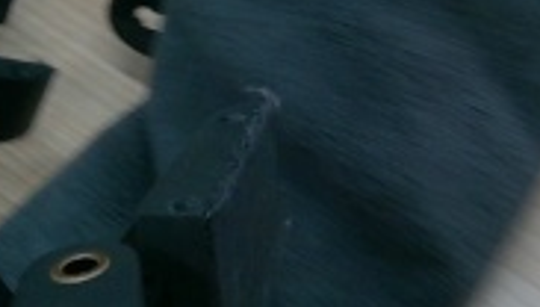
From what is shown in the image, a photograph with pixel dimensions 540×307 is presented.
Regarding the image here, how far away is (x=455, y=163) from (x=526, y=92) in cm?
3.0

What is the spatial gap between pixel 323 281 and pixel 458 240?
0.113 ft

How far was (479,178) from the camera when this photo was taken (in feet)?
0.518

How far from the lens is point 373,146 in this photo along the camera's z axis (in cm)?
15.5

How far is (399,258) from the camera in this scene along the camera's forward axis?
15.4cm

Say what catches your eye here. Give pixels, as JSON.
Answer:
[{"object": "fabric", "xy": [388, 75]}]

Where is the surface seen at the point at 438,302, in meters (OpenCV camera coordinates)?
(0.041, 0.036, 0.152)

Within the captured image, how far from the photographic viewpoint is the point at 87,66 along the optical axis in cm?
23.0

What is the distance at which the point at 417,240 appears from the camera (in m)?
0.152

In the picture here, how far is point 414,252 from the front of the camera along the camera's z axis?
15.3cm

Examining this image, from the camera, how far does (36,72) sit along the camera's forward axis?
0.589 ft

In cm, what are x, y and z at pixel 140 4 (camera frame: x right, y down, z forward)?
(-4.0, -4.8, 21.3)

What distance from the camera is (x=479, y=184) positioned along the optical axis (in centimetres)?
15.8

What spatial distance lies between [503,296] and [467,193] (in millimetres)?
30
